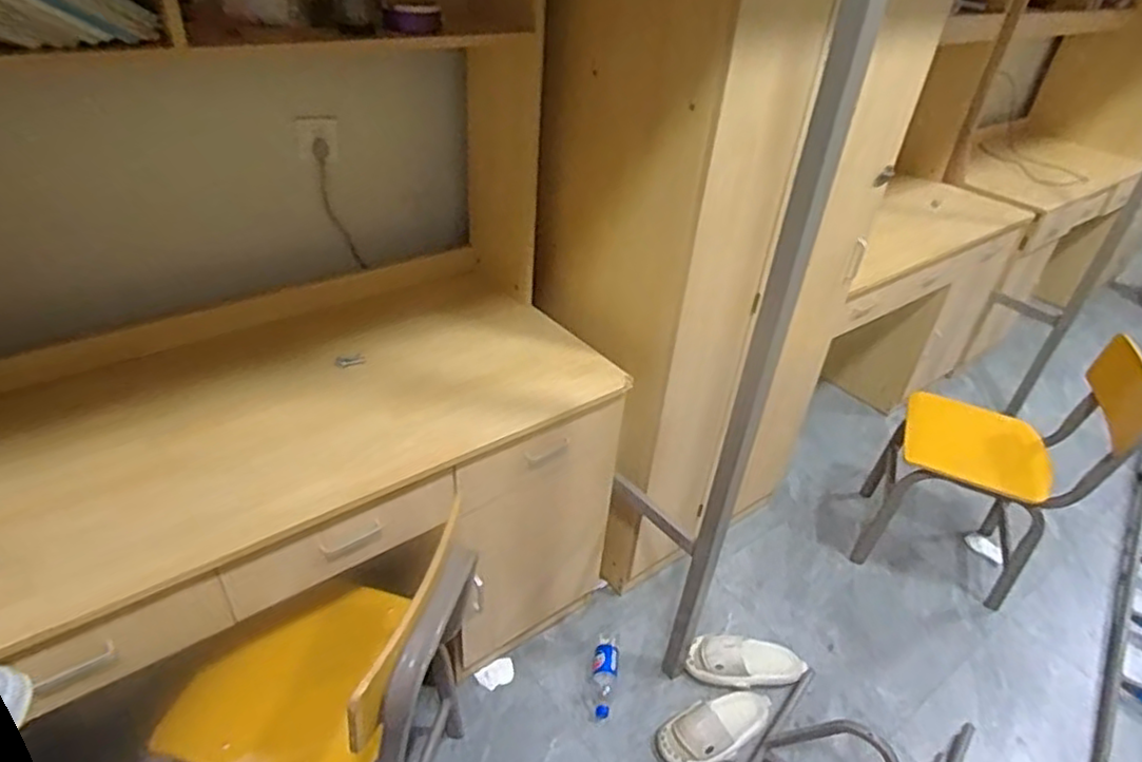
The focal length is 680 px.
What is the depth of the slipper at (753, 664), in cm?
165.2
